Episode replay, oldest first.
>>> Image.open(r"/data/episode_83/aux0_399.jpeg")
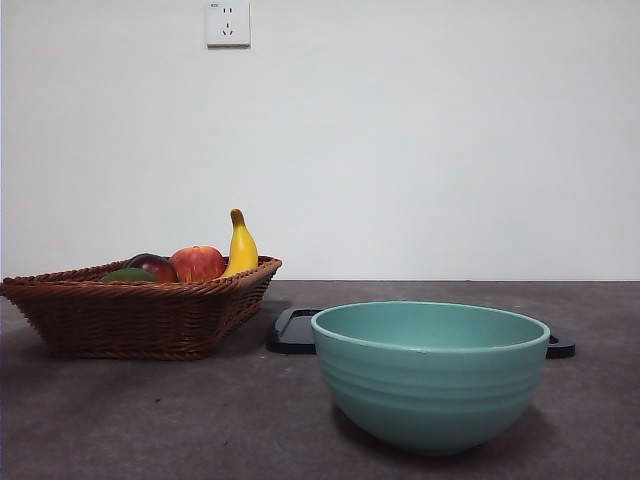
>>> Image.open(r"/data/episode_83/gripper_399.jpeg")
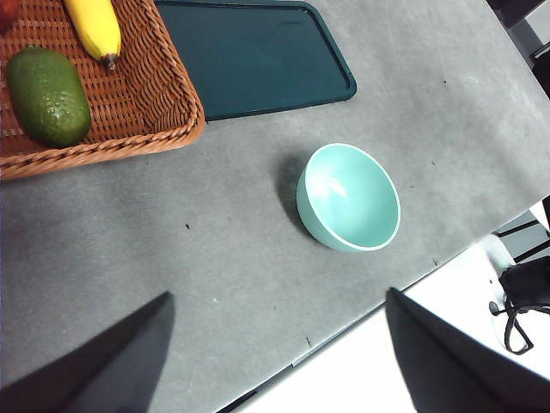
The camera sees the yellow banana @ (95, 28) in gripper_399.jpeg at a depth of 34.2 cm.
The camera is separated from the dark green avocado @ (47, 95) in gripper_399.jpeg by 28.5 cm.
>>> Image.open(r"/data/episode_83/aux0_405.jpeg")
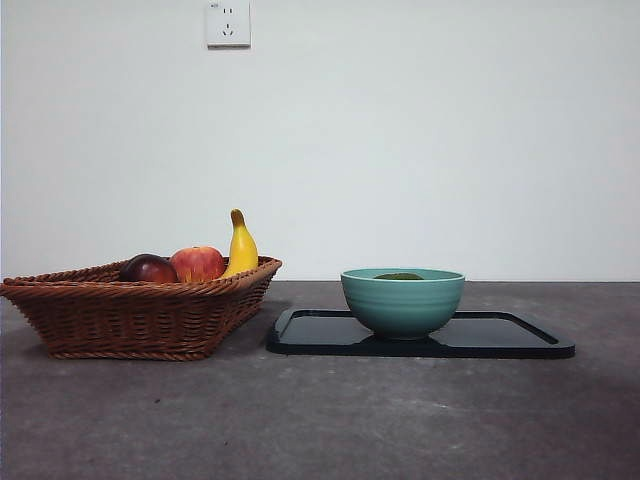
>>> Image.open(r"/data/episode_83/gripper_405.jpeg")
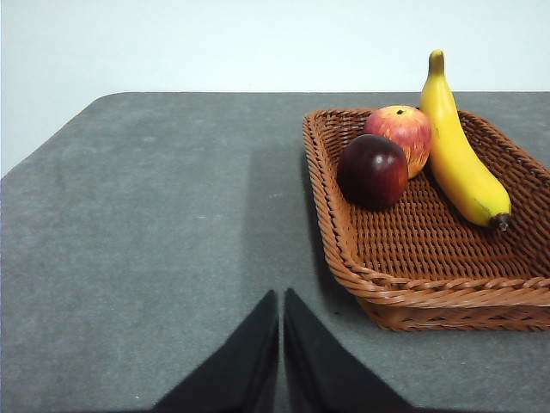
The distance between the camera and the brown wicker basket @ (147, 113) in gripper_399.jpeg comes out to 36.9 cm.
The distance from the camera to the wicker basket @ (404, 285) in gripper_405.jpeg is 20.8 cm.
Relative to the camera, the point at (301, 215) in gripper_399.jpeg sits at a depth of 40.0 cm.
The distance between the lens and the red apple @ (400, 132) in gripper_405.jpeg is 36.7 cm.
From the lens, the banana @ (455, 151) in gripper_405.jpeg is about 37.1 cm away.
